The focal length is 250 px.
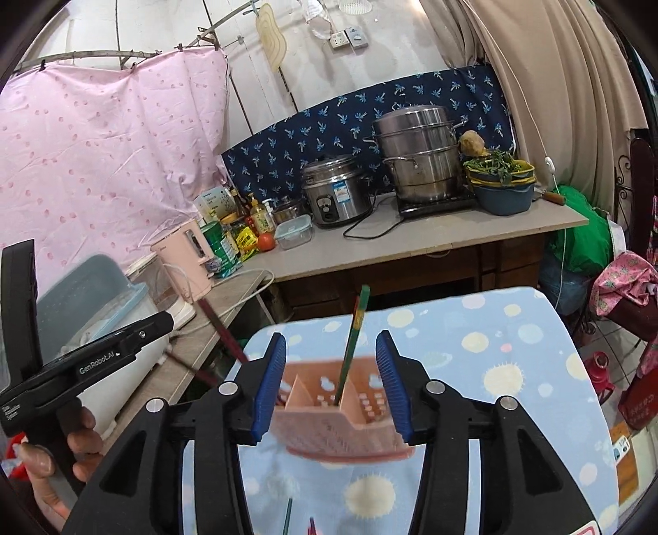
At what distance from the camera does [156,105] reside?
75.2 centimetres

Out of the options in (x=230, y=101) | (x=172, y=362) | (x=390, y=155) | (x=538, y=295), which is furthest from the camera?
(x=230, y=101)

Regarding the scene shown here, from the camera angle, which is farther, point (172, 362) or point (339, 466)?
point (172, 362)

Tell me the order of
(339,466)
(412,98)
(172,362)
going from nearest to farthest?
(339,466) → (172,362) → (412,98)

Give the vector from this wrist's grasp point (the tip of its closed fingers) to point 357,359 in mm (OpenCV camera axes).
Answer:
(26, 48, 122)

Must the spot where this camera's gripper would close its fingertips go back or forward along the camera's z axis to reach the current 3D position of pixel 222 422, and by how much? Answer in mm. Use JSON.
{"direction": "back", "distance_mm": 69}

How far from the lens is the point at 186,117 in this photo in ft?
2.89

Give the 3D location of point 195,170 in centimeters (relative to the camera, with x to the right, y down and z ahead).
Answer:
(-65.0, -50.7, 102.7)

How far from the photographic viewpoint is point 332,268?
0.72 metres

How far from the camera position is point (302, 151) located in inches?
44.16

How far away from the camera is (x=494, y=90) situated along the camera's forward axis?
704 millimetres

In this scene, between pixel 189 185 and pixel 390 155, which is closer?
pixel 390 155

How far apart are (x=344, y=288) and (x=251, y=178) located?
826 millimetres

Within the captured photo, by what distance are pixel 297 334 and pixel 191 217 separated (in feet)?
2.70

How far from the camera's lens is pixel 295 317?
1.01 meters

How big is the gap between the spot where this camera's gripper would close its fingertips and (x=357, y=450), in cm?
21.1

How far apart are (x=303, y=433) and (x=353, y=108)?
46.13 inches

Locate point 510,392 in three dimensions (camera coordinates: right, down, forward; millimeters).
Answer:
(248, 160, 261)

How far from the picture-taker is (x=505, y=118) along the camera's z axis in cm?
73.0

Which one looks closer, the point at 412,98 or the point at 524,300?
the point at 524,300

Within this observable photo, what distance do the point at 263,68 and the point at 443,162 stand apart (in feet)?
3.51

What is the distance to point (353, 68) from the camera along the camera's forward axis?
0.93m

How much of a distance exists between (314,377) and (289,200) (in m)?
1.06

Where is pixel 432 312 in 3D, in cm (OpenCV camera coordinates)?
(20.0, 6.9, 46.9)

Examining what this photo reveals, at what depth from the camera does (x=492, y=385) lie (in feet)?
0.94

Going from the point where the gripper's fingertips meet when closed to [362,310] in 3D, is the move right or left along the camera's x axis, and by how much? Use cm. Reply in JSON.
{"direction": "right", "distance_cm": 2.8}

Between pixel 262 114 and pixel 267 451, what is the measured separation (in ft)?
4.68
